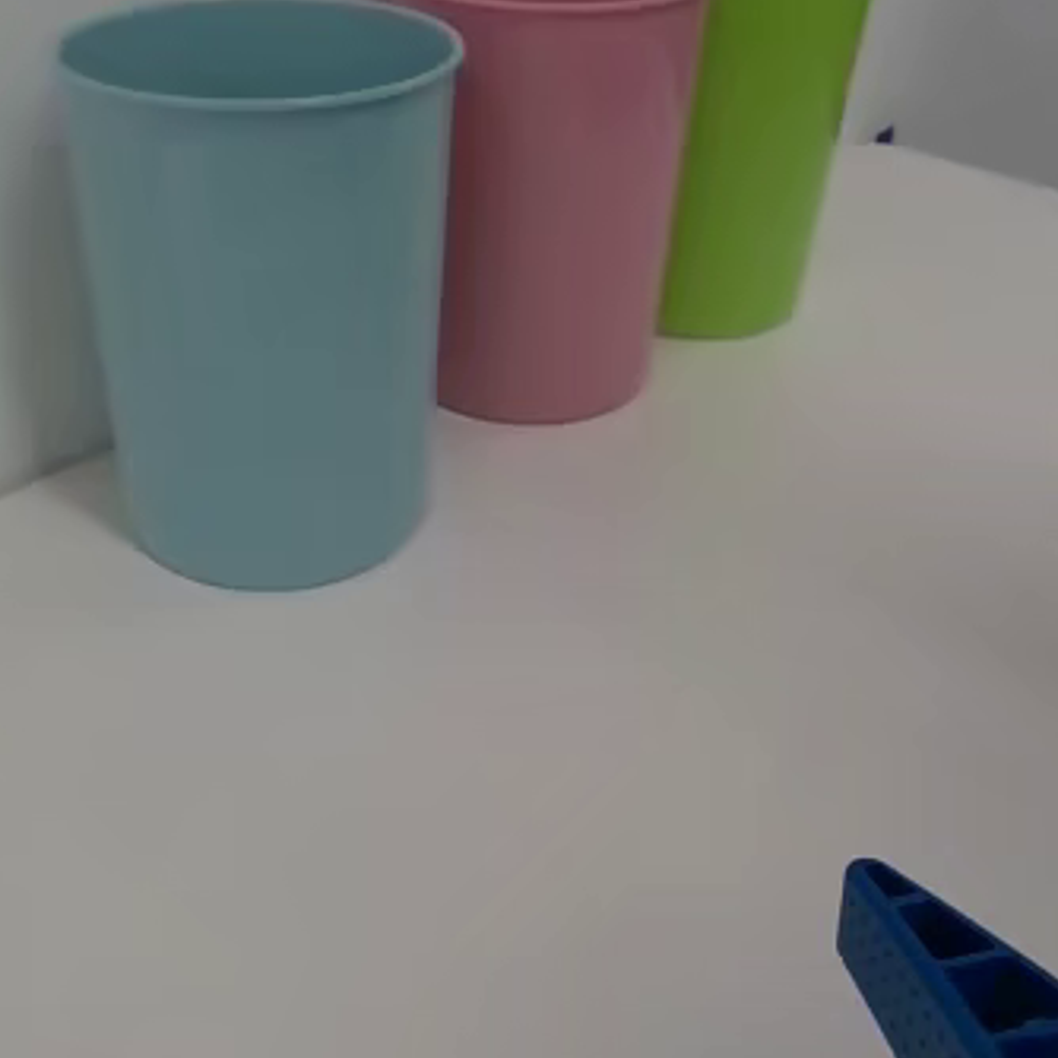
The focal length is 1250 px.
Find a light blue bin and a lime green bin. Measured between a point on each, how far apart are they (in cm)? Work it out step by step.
Light blue bin: at (261, 239), depth ≈ 46.7 cm
Lime green bin: at (780, 55), depth ≈ 66.7 cm
Difference across the image ≈ 30.1 cm
Depth difference = 66.7 − 46.7 = 20.0 cm
Straight-line distance = √(difference across the image² + depth difference²) = √(30.1² + 20.0²) = 36.1 cm
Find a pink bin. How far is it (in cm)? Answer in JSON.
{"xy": [574, 102], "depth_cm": 58.1}
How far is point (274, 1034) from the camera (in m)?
0.393
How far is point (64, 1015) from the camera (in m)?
0.398
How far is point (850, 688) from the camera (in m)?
0.521
